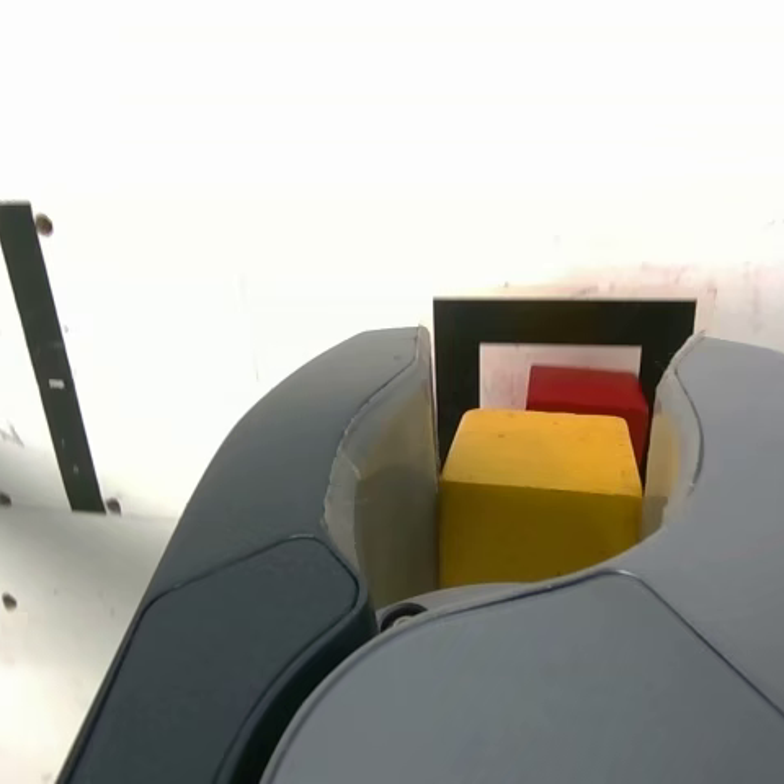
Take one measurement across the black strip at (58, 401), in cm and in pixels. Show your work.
True size ≈ 14.7 cm
Edge pixels: (10, 204), (85, 510)
Size in the image = √((85 − 10)² + (510 − 204)²) = 315 px
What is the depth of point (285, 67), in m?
0.230
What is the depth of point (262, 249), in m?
0.255
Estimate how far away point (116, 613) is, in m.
0.338
